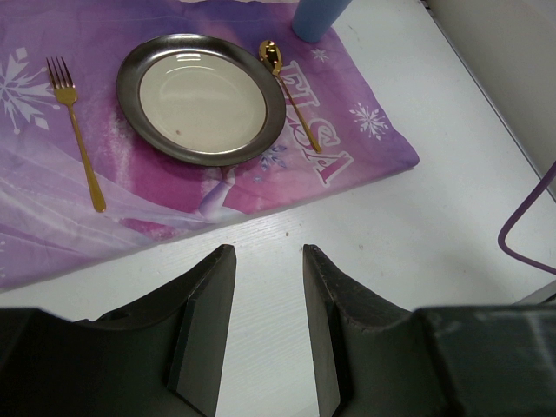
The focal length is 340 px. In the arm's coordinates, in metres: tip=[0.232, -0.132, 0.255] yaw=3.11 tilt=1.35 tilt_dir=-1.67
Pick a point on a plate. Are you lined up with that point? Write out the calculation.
Plate: pixel (197, 95)
Going straight down, the gripper lands at: (204, 325)
Offset right in the image ≈ -0.040 m
Offset up in the image ≈ 0.304 m
Image right, in the arm's axes = (cos(yaw), sin(yaw)) = (cos(3.11), sin(3.11)) = (-1.000, 0.032)
Image up, in the arm's axes = (-sin(yaw), cos(yaw)) = (-0.032, -1.000)
Move = offset right * image right + offset up * image up = -0.040 * (-1.000, 0.032) + 0.304 * (-0.032, -1.000) = (0.030, -0.305) m
New position = tip + move = (0.232, -0.132) + (0.030, -0.305) = (0.262, -0.437) m
Length of the move = sqrt(0.030^2 + (-0.305)^2) = 0.306 m
Lined up (within 0.02 m)? 0.306 >= 0.02, so no
